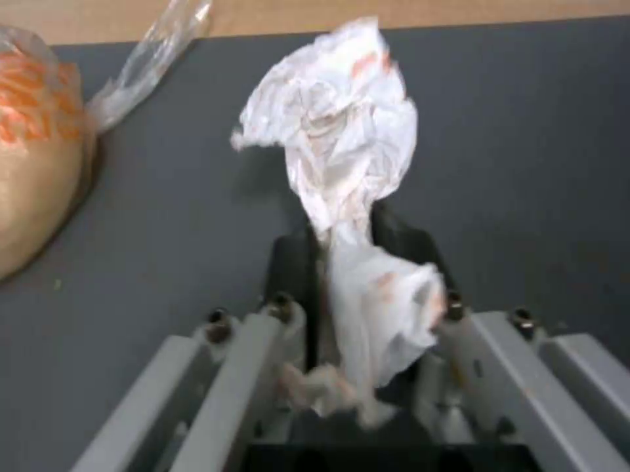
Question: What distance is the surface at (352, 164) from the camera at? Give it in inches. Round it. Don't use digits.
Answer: four inches

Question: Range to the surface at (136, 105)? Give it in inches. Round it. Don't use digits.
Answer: six inches

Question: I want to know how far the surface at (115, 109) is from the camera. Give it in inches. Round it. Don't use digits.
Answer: six inches

